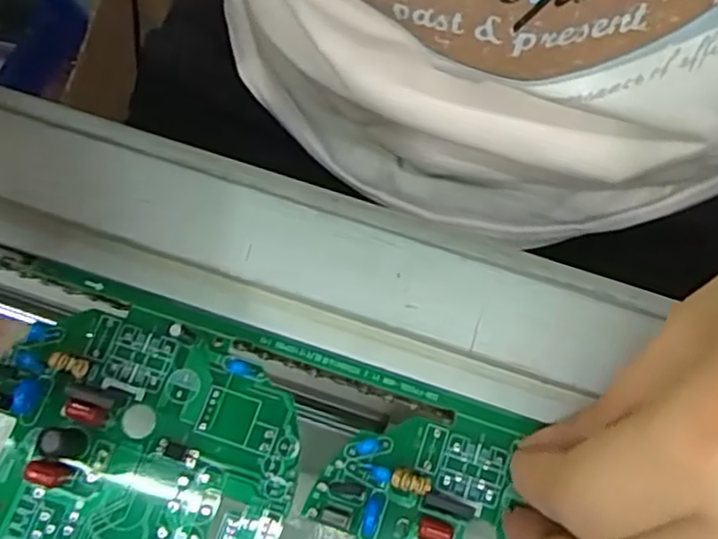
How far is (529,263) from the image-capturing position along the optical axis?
21.2 centimetres

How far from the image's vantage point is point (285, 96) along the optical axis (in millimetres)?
374

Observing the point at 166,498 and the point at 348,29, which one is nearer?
the point at 166,498

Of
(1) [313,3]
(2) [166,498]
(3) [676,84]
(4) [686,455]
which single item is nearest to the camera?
(4) [686,455]

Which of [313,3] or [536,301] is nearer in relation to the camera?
[536,301]

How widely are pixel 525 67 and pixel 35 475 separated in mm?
191

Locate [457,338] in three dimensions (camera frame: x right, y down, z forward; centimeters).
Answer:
(2.9, 2.0, 20.5)

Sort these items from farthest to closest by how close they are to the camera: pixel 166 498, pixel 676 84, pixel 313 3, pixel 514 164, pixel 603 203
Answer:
pixel 603 203 → pixel 514 164 → pixel 313 3 → pixel 676 84 → pixel 166 498

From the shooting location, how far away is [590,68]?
0.225 m

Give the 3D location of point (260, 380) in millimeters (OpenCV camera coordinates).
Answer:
(-30, 33, 213)

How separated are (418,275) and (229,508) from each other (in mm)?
87

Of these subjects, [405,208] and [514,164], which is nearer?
[514,164]

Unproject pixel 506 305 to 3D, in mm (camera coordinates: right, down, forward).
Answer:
(44, 11, 207)

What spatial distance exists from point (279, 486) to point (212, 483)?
19 millimetres

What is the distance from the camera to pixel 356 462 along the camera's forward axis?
0.205 m

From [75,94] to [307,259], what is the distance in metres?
0.665

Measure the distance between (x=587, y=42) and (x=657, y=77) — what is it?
29 millimetres

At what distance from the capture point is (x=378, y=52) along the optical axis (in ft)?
0.901

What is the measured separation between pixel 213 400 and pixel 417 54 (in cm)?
15.0

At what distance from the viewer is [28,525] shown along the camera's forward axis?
202 mm

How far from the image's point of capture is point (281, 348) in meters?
0.217

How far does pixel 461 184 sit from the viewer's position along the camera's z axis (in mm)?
340

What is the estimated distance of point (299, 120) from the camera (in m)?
0.371
